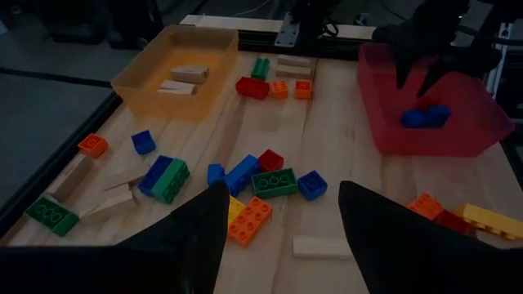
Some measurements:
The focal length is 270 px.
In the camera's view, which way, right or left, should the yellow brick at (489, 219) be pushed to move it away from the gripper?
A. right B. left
A
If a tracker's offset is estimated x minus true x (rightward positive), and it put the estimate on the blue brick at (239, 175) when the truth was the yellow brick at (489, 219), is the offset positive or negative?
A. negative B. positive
A
